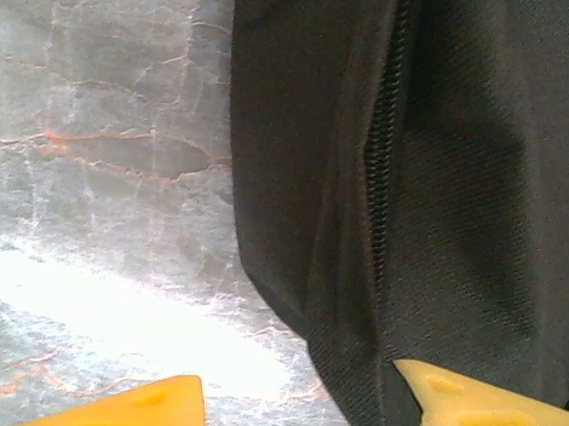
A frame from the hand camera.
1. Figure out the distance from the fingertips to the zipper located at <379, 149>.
approximately 5.3 cm
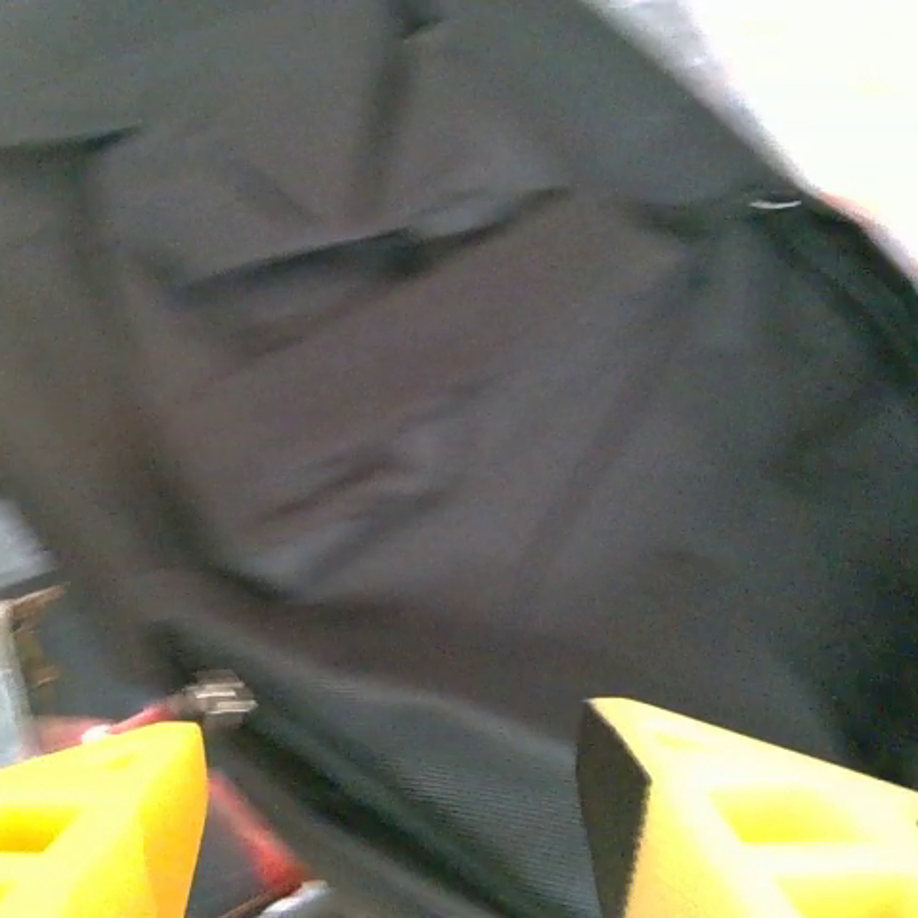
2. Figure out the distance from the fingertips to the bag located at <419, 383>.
approximately 15.1 cm
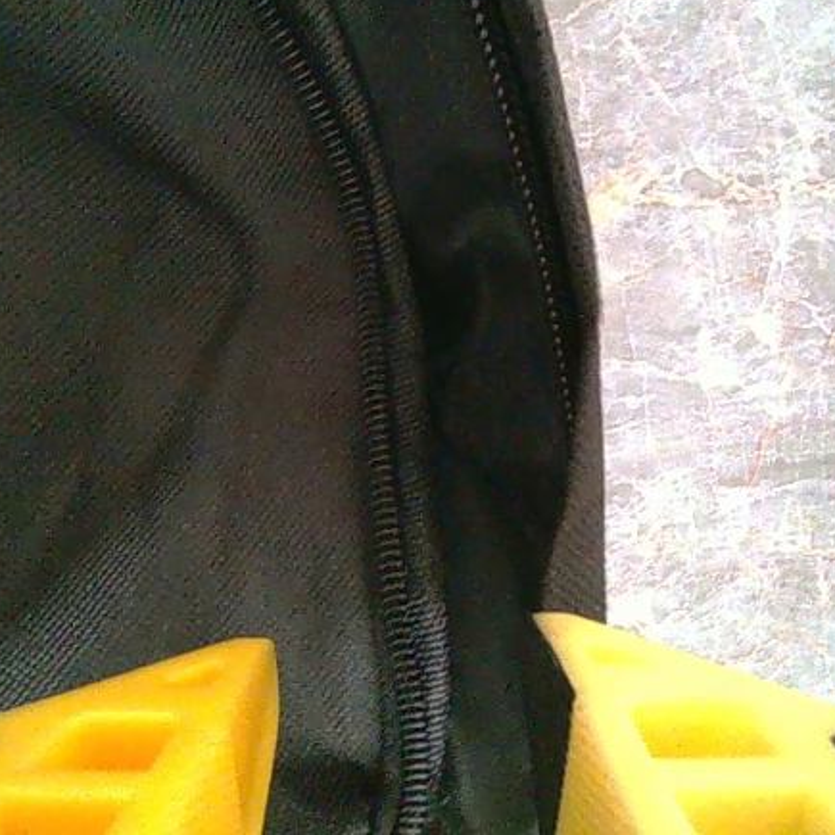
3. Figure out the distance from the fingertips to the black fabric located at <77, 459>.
approximately 9.8 cm
